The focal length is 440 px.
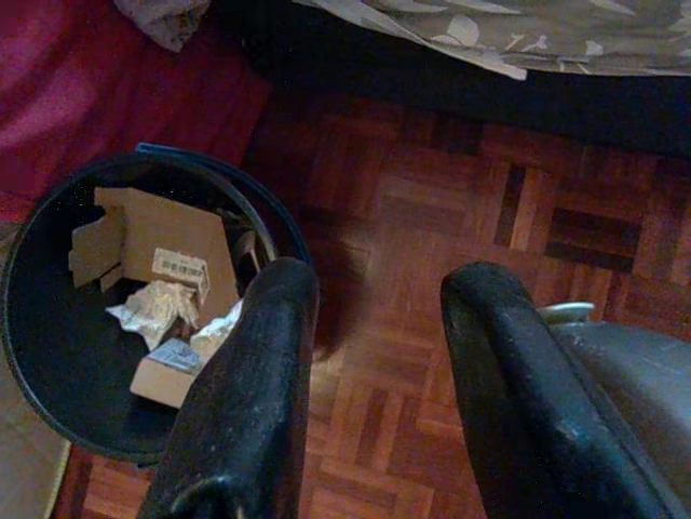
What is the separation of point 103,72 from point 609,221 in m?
0.690

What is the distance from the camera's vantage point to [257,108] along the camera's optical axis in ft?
2.274

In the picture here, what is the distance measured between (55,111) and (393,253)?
46.8 cm

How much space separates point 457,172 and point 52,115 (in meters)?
0.527

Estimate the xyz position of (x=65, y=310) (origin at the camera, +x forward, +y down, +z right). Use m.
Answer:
(0.478, 0.059, -0.306)

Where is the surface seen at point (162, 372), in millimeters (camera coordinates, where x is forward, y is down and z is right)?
(499, 132, -208)

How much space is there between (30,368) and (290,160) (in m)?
0.446

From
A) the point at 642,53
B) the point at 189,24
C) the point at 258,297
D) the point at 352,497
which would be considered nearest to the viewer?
the point at 258,297

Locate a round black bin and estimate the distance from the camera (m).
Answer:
(42, 357), 0.442 m

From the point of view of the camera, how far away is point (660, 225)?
0.648 meters

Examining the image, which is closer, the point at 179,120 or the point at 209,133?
the point at 179,120

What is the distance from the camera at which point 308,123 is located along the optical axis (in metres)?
0.707

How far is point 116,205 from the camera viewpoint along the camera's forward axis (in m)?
0.469

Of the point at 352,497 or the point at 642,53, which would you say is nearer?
the point at 642,53

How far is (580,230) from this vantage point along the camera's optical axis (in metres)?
0.659

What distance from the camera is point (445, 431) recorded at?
0.673 meters

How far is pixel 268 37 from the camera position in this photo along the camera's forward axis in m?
0.541

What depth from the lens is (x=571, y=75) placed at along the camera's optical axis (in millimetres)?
456
